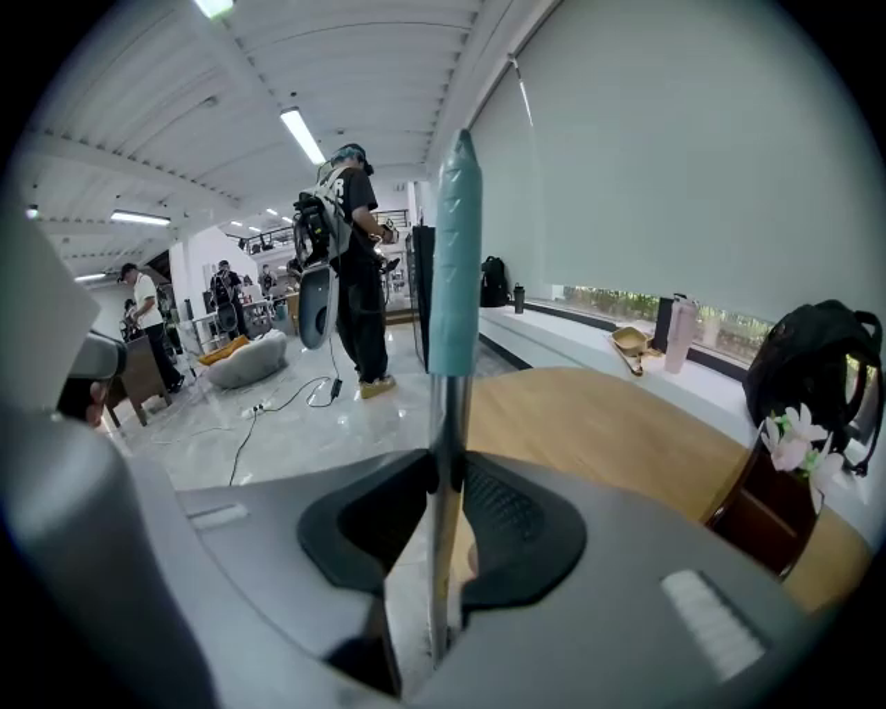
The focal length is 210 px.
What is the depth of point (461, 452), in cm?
9.7
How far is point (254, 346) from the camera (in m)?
1.464
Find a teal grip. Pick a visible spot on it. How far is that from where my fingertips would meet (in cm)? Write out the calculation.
Where the fingertips would meet: pixel (436, 450), depth ≈ 10.7 cm
Teal grip: pixel (460, 202), depth ≈ 8.2 cm
Forward = object depth - fingertip depth = 8.2 - 10.7 = -2.5 cm
Right of the fingertips ≈ 1.2 cm
Down from the fingertips ≈ -12.0 cm
Distance = sqrt(forward^2 + right^2 + down^2) = sqrt((-2.5)^2 + 1.2^2 + (-12.0)^2) = 12.3 cm
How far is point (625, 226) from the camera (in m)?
0.675
